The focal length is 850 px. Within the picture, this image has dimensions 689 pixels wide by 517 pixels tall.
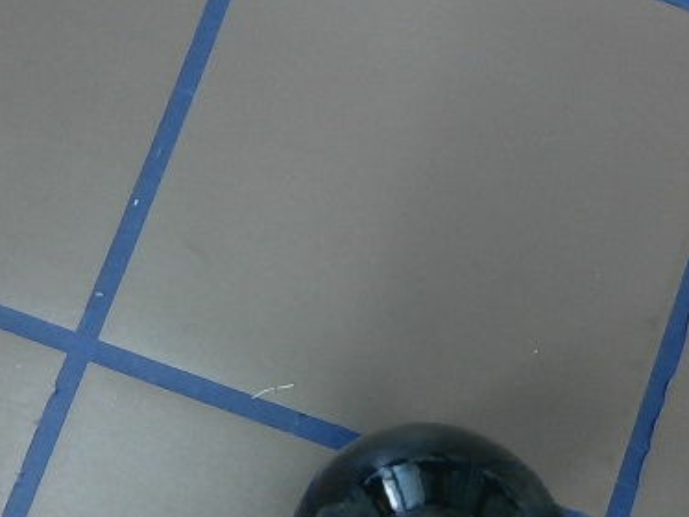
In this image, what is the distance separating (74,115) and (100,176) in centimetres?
3.1

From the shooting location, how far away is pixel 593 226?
375 mm

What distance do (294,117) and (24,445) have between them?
0.18 m

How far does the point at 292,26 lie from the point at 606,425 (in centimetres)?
22.6

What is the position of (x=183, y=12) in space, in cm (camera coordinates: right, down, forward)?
(-7.3, -11.3, 39.2)

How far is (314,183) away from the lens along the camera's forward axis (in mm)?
381

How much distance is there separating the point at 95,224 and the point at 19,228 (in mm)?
34

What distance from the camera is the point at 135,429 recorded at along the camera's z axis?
37.3cm

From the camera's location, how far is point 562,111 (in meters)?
0.38

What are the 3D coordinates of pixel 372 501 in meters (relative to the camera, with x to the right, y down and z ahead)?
(0.006, 0.052, 0.183)

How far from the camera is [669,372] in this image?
1.205 feet

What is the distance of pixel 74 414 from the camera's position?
1.227 feet

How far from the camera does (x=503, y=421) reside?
0.37 meters

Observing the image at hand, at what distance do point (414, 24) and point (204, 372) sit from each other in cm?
18.2

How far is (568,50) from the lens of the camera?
0.38m

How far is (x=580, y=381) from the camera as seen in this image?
368 millimetres

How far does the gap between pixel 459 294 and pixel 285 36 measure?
0.14 m

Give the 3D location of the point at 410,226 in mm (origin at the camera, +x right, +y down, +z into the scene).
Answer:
(30, -14, 378)
